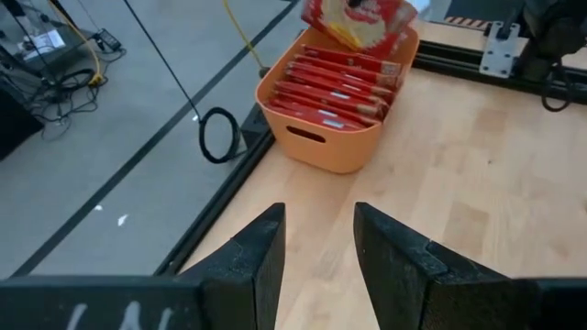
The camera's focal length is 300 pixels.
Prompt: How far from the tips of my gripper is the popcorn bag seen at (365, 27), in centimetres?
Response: 42.2

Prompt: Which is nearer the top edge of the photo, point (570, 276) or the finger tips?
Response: the finger tips

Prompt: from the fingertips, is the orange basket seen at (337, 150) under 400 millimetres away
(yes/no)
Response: yes

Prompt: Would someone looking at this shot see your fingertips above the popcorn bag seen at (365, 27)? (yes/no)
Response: no

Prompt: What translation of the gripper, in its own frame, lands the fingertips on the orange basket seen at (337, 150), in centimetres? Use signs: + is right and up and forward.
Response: [4.5, -6.2, 29.4]

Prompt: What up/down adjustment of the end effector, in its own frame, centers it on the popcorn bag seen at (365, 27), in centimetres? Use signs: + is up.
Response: 10.3

